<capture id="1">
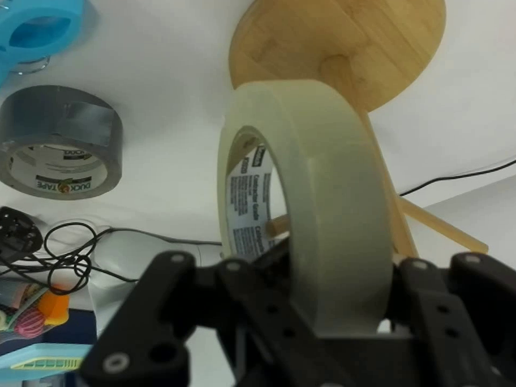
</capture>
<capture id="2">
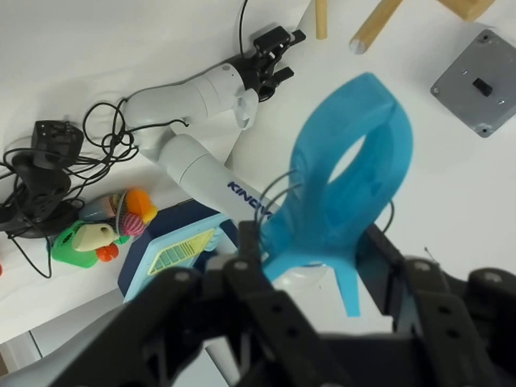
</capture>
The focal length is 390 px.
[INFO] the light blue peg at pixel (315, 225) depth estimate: 6.0 inches
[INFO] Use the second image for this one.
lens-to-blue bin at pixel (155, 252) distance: 38.4 inches
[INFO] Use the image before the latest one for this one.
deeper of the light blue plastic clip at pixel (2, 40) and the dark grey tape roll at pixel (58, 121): the dark grey tape roll
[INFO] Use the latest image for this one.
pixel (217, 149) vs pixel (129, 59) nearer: pixel (129, 59)
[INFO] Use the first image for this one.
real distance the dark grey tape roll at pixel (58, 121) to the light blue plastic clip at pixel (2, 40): 2.7 inches
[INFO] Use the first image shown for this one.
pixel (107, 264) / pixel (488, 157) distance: 20.9 inches
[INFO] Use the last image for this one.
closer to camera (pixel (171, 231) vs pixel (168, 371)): pixel (168, 371)
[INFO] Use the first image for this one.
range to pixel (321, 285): 4.8 inches
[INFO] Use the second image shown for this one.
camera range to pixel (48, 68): 19.4 inches
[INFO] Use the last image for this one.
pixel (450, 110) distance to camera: 23.0 inches
